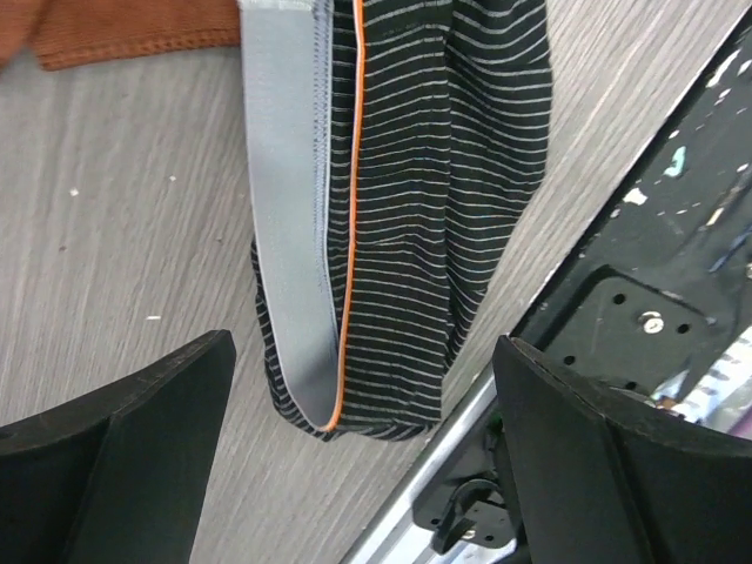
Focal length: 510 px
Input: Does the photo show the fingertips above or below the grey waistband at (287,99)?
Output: below
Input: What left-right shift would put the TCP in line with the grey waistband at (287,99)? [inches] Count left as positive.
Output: 1.0
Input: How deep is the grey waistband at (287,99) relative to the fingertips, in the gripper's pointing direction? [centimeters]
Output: 8.0
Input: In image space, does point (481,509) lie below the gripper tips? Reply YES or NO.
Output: YES
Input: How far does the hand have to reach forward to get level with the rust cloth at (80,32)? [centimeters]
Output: 10.1
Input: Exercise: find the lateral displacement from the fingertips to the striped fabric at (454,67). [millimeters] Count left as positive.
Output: -33
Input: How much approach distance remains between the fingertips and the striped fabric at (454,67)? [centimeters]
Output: 9.4
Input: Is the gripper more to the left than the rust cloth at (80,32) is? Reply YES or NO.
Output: NO
